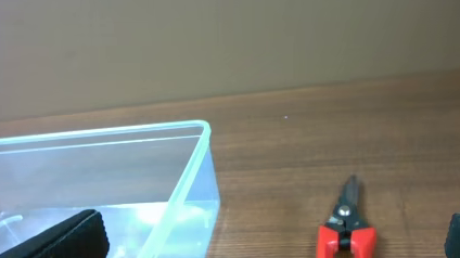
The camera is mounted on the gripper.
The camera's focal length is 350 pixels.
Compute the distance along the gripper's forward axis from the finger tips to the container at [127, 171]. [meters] About 0.237 m.
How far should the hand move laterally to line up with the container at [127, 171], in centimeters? 16.2 cm left.
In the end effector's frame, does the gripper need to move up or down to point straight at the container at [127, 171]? Down.
